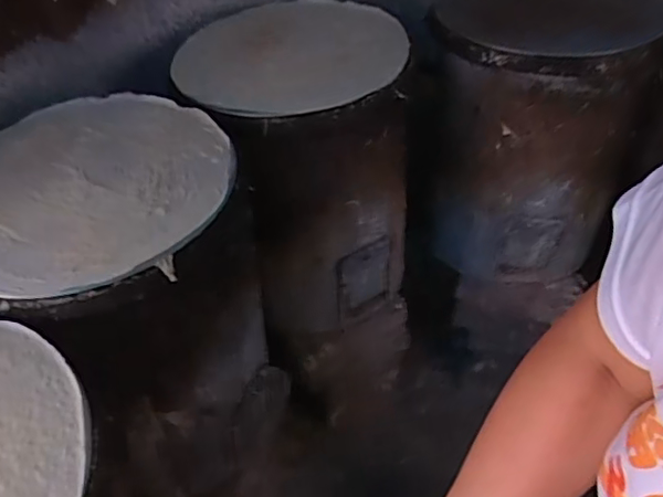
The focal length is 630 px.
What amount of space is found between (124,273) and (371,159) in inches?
19.31

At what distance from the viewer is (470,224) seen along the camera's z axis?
1.267 meters

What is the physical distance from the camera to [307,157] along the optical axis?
92.9 cm

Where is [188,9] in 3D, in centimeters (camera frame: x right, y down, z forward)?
(-27.6, -46.1, 119.6)

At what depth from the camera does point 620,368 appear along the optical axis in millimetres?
378

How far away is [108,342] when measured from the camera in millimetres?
690

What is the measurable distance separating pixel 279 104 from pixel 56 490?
59.4 cm

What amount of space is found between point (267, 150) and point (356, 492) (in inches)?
34.24

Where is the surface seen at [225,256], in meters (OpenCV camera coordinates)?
(-0.127, 0.010, 0.744)

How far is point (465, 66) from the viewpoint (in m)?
1.052

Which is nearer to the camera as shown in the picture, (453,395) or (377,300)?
(377,300)

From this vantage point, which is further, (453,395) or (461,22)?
(453,395)

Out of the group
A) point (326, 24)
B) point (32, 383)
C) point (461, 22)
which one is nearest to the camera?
point (32, 383)

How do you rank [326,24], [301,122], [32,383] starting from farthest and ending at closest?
1. [326,24]
2. [301,122]
3. [32,383]

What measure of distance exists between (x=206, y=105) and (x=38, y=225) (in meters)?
0.319

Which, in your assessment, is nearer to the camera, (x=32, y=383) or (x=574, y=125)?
(x=32, y=383)

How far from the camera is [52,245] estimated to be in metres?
0.674

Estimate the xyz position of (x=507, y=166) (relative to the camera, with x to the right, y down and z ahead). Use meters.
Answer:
(0.309, -0.145, 1.128)

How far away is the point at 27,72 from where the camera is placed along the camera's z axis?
1012 millimetres

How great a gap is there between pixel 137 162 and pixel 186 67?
0.273m

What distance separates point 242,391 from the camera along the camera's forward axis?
3.018 feet

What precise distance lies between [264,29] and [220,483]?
0.750 metres

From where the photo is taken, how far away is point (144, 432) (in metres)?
0.816
